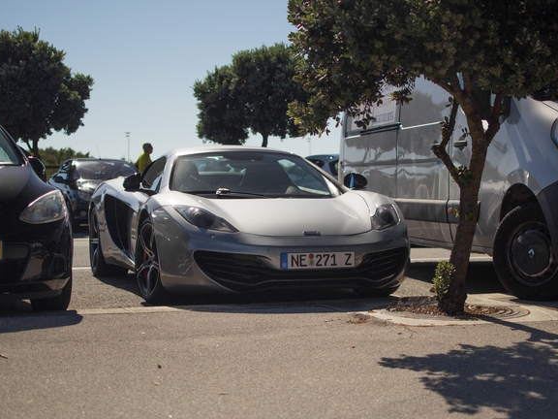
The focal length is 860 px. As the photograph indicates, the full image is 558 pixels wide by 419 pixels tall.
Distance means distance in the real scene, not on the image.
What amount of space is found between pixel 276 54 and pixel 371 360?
1859 inches

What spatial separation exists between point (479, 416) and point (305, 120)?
281 cm

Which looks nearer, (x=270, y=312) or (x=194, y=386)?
(x=194, y=386)

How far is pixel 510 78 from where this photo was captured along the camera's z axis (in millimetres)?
4992

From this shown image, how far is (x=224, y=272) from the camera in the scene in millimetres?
6293

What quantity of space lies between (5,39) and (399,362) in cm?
4240

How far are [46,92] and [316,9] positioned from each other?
39.3m

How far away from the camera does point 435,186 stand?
8401 millimetres

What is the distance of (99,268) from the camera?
8.76 m

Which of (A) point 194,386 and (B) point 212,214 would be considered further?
(B) point 212,214

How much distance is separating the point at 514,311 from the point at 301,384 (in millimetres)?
2594

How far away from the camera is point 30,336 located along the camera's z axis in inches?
195

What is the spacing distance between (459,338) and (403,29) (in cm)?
182

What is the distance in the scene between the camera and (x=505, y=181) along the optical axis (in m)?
7.14

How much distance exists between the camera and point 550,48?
17.0ft

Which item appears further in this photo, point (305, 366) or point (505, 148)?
point (505, 148)

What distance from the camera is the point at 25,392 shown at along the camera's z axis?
3.75 metres

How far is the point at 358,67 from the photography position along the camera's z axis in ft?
17.4

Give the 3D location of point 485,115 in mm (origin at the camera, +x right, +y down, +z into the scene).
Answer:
(1418, -641, 5888)

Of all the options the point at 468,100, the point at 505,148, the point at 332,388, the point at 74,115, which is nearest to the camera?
the point at 332,388

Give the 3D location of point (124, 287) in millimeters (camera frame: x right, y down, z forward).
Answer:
(-1439, 726, 7957)

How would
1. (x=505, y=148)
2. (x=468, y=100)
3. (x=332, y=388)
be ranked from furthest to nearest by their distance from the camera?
(x=505, y=148), (x=468, y=100), (x=332, y=388)

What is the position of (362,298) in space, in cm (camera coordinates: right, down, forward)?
(67, 71, 688)
